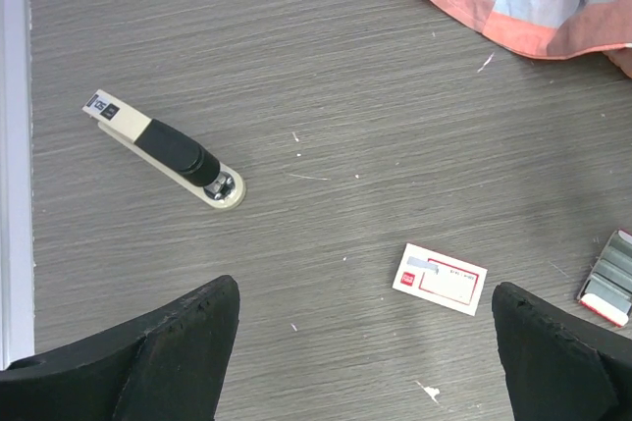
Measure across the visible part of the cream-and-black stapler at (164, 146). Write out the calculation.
Real size ≈ 15.2 cm
Edge pixels: (92, 97), (241, 200)
Size in the image = √((241 - 92)² + (200 - 97)²) = 181 px
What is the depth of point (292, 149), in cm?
37.8
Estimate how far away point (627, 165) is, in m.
0.363
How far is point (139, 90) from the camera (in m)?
0.395
